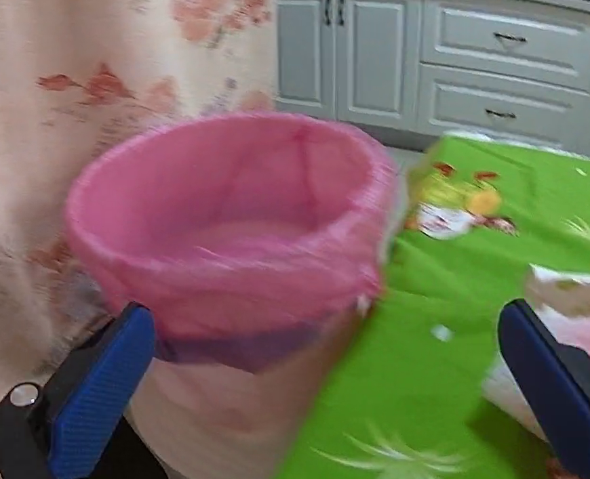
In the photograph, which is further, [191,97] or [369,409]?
[191,97]

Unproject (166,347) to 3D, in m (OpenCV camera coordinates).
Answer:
(-0.083, 0.071, 0.257)

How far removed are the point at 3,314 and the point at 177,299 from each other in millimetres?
212

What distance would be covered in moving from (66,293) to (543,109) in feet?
5.631

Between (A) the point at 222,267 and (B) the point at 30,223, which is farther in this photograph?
(B) the point at 30,223

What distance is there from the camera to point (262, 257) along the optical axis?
0.668 feet

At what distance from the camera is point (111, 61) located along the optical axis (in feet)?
1.154

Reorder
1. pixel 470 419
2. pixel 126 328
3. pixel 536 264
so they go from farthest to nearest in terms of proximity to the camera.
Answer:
pixel 536 264 > pixel 470 419 > pixel 126 328

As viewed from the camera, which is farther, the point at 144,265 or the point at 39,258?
the point at 39,258

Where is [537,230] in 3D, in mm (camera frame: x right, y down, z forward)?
(218, -3, 333)

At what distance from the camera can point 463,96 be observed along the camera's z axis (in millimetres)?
1567

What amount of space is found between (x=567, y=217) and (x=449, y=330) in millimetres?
200

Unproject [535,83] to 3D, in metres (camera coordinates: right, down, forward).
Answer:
(0.957, -0.604, 1.384)

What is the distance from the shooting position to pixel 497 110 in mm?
1529

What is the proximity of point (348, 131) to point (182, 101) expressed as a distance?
0.216m

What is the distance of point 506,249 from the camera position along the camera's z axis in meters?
0.319

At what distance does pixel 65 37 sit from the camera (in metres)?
0.315

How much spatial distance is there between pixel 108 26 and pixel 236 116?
0.159 meters

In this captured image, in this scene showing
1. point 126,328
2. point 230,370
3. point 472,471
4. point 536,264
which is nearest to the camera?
point 126,328

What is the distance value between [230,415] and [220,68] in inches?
17.19

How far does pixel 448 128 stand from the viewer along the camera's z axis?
1.680m

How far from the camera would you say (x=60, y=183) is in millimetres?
374

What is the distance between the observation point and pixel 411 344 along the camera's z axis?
256 mm
